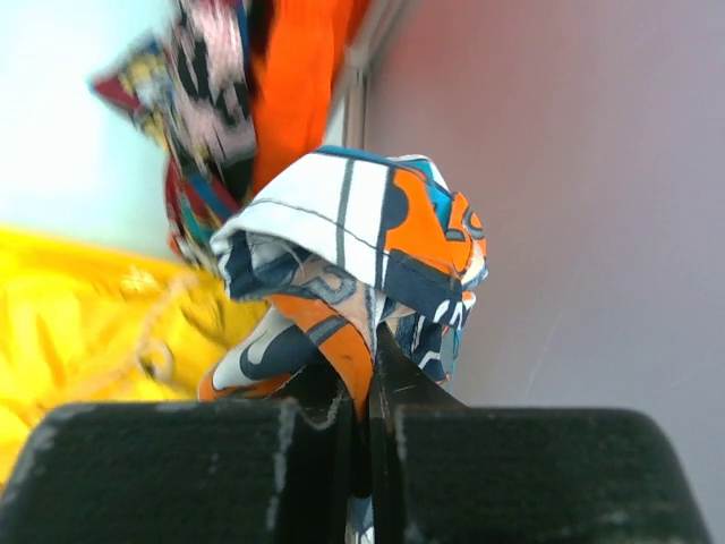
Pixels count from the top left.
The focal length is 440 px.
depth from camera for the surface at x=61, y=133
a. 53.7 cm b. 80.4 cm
a

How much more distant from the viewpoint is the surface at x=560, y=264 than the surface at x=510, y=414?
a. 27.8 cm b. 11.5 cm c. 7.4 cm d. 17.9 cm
a

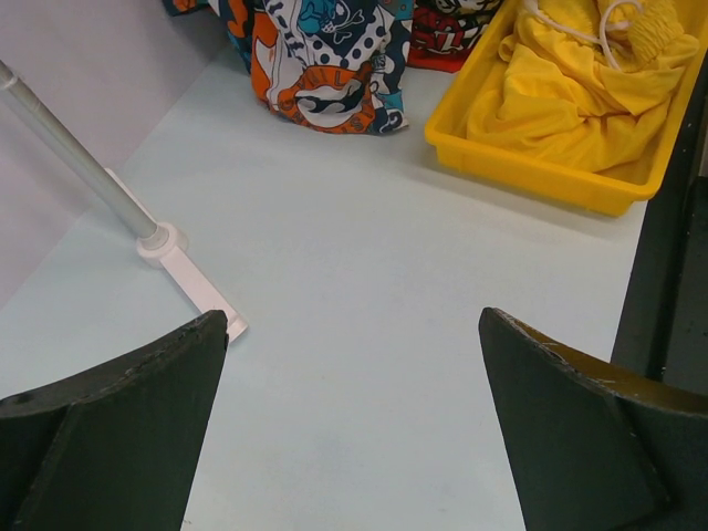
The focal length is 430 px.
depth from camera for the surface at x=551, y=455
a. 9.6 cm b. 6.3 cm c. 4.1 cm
a

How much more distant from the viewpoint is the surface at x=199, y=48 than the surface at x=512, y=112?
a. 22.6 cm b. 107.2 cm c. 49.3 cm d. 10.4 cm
a

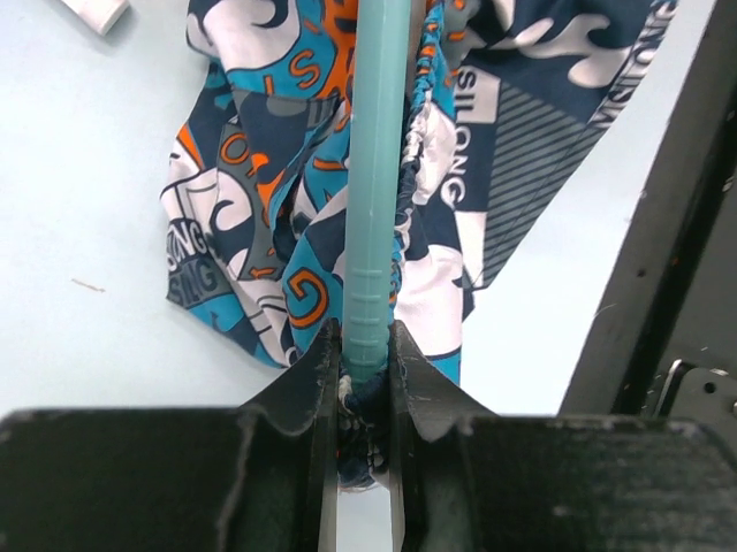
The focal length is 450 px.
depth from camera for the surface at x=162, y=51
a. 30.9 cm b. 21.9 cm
a

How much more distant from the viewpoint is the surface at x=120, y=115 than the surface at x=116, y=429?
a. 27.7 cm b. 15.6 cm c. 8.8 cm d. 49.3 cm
a

